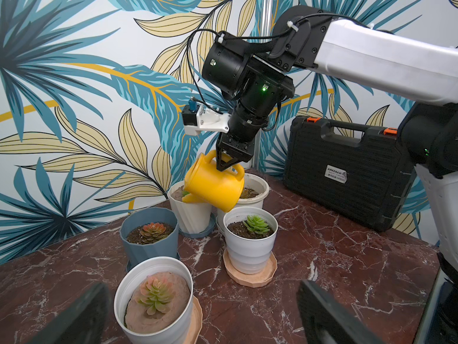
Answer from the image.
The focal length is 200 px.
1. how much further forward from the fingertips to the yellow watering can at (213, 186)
32.5cm.
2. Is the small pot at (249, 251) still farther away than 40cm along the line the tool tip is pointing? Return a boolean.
False
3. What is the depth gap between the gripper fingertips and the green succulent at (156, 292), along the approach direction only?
15.5cm.
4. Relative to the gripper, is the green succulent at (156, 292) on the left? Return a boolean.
True
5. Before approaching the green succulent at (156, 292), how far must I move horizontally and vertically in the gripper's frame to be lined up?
7.8cm left / 22.7cm down.
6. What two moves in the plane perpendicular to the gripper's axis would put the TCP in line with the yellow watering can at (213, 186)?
2.5cm right / 13.2cm down.
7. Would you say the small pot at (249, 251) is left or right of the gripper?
Right.
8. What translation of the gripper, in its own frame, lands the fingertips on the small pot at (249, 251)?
10.4cm right / 25.3cm down / 26.2cm forward.
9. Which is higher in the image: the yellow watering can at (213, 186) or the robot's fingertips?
The yellow watering can at (213, 186).
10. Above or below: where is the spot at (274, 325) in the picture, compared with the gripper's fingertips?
Below.
